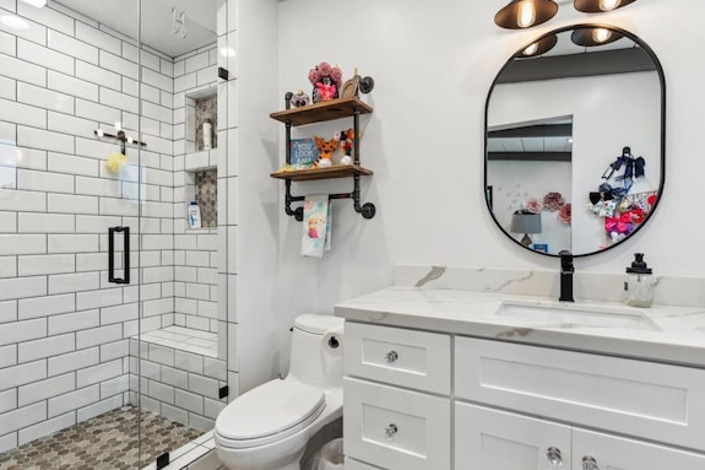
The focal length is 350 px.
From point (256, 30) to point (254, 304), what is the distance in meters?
1.48

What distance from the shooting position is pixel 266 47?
199 cm

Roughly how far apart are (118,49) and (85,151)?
626 mm

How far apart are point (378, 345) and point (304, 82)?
1.52 meters

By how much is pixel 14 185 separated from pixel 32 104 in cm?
42

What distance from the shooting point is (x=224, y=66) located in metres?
1.85

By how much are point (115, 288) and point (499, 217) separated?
205 cm

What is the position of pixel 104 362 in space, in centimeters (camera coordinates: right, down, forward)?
(-138, 71, 199)

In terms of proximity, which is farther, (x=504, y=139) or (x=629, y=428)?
(x=504, y=139)

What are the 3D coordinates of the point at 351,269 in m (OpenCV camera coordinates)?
(-0.01, 0.18, 1.86)

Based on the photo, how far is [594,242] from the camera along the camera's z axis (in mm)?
1372

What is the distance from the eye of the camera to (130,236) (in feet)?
6.08

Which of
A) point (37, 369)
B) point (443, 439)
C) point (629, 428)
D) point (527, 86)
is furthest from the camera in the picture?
point (37, 369)

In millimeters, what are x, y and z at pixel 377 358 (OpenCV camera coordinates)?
(80, 404, 1153)

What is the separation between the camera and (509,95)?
151cm

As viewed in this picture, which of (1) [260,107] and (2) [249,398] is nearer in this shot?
(2) [249,398]

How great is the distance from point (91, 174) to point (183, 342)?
1.06m

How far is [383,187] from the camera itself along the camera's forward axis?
1.78 metres

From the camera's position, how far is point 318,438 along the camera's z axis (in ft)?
5.46

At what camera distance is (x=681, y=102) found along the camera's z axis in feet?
4.15

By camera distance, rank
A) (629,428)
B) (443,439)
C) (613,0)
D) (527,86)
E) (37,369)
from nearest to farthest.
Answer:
1. (629,428)
2. (443,439)
3. (613,0)
4. (527,86)
5. (37,369)

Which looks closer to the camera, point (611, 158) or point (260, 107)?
point (611, 158)

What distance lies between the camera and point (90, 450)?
1.72 meters
